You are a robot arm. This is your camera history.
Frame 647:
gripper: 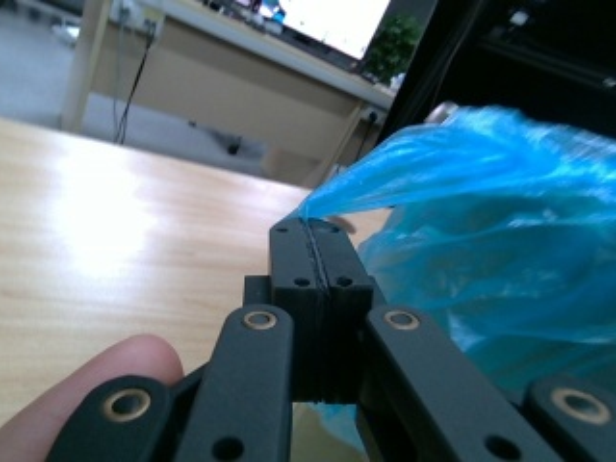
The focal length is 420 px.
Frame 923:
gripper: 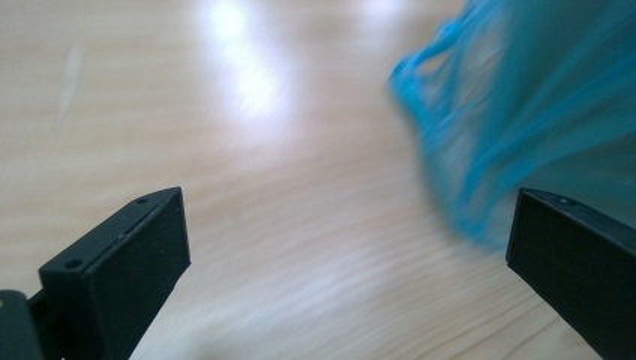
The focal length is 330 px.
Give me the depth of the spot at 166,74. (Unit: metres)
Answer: 0.22 metres
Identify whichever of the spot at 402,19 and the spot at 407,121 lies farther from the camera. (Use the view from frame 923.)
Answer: the spot at 402,19
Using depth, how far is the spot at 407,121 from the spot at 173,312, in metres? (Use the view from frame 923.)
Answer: 0.18 metres
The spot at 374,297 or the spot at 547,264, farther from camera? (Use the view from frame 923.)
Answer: the spot at 374,297
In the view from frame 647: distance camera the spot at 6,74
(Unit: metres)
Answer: 1.98 metres
